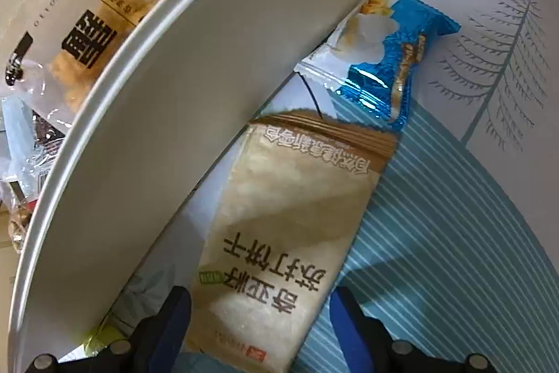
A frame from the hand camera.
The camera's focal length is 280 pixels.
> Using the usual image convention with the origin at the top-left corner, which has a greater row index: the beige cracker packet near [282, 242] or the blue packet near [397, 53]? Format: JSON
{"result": "the beige cracker packet"}
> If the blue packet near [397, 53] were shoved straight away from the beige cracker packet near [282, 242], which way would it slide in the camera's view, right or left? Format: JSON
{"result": "right"}
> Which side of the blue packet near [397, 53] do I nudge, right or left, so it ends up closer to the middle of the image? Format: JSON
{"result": "right"}
